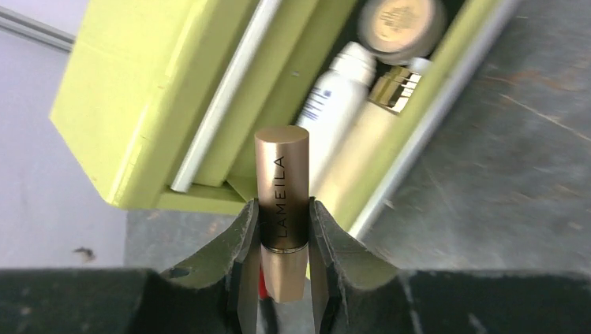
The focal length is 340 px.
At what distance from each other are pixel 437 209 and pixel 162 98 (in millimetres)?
211

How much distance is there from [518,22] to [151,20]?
0.838ft

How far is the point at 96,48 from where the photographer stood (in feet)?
0.846

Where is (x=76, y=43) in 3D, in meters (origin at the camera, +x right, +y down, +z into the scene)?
(-0.182, -0.103, 0.278)

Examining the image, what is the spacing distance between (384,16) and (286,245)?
8.40 inches

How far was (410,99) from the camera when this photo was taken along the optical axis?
0.713 feet

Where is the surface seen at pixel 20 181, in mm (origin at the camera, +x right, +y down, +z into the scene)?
(-476, 25, 577)

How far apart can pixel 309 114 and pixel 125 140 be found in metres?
0.140

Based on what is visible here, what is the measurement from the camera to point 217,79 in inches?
9.08

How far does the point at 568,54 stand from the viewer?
0.224 metres

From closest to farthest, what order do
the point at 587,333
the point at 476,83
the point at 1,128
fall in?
the point at 587,333
the point at 476,83
the point at 1,128

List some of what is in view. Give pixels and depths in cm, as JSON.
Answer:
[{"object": "open green drawer", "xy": [430, 113], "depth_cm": 21.3}, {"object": "shiny rose-gold tube", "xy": [282, 169], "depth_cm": 12.4}]

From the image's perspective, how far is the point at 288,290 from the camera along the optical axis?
5.93 inches

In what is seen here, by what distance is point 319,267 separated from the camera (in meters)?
0.106

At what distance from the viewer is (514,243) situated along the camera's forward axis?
8.83 inches

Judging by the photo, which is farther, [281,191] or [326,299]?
[281,191]

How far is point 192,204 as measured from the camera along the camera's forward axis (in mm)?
275

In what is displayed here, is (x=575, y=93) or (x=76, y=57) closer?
(x=575, y=93)
